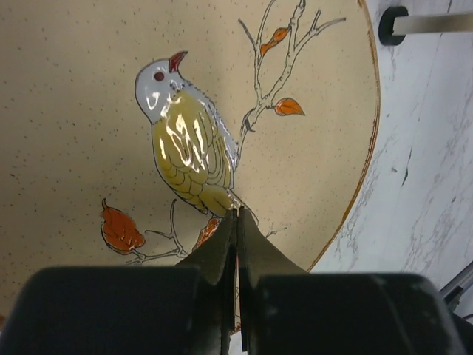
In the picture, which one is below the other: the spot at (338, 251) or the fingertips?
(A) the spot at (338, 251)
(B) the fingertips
(A) the spot at (338, 251)
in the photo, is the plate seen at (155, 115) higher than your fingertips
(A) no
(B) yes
(B) yes
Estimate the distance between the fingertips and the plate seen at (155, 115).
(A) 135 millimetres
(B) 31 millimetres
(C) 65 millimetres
(C) 65 millimetres
